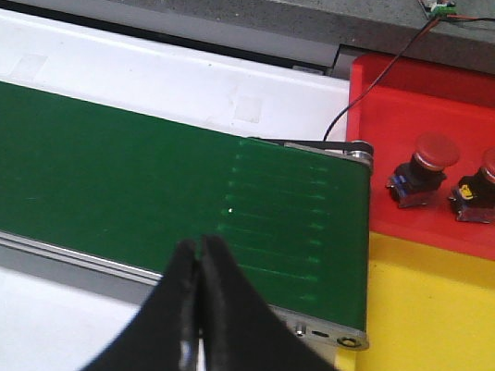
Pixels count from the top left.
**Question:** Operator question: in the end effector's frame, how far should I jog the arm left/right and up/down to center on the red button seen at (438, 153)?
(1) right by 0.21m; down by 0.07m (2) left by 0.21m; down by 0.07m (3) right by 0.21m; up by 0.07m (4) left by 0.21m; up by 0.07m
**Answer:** (1)

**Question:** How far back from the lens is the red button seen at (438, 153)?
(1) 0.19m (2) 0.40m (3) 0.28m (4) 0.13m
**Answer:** (2)

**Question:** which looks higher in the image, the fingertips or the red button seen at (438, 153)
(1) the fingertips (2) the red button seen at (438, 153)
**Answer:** (2)

